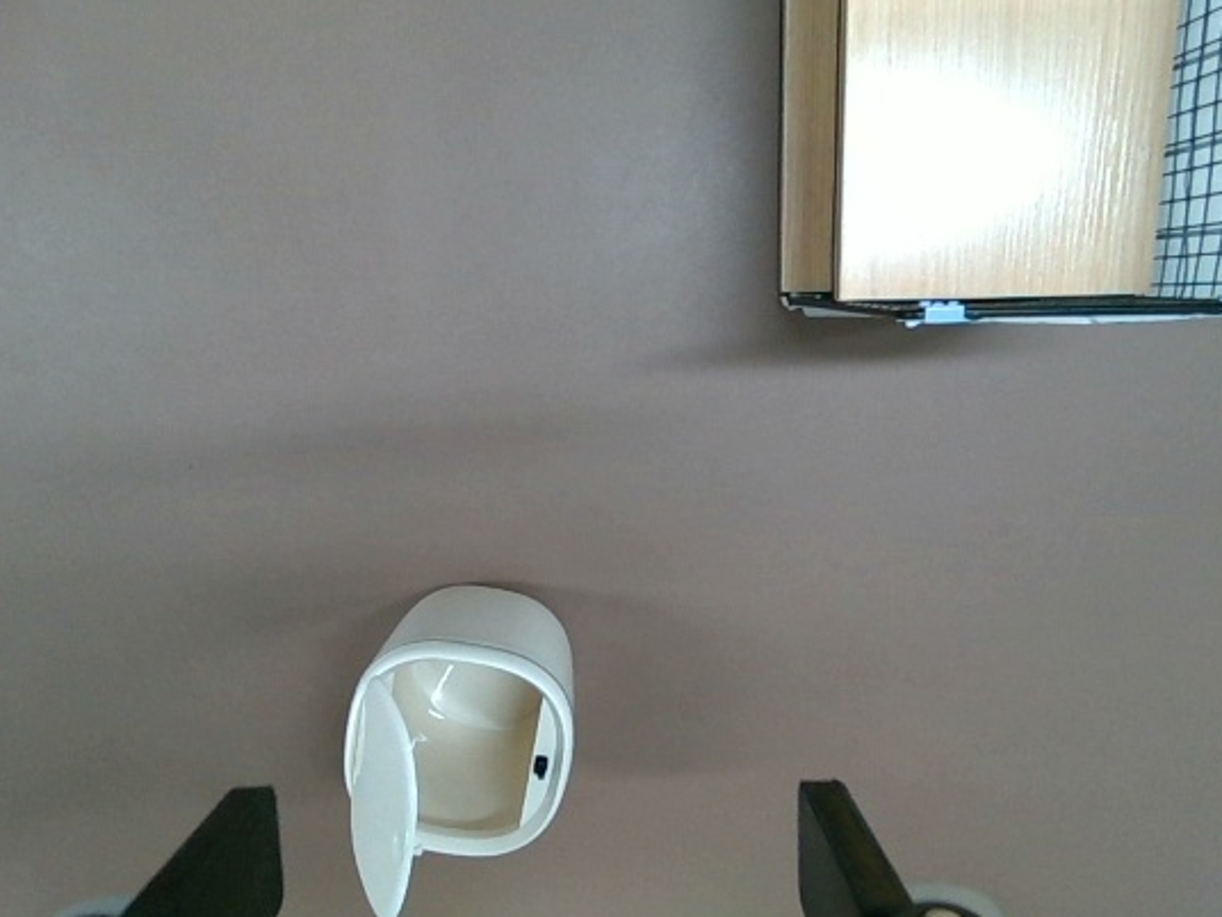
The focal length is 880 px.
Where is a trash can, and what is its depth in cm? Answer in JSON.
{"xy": [491, 644], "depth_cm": 51.5}
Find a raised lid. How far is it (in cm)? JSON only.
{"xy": [384, 801], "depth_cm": 47.5}
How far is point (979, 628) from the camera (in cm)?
63.8
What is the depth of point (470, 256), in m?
0.59
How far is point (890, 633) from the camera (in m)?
0.64
